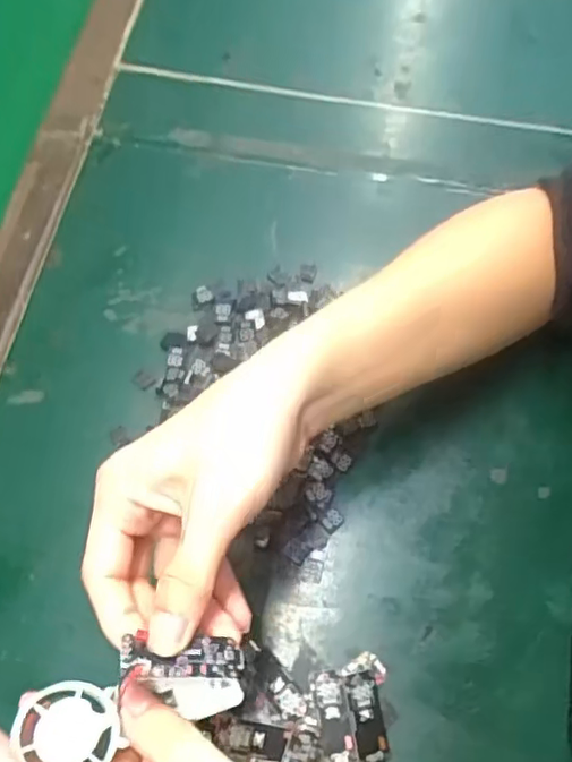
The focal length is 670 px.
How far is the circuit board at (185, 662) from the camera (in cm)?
27.5
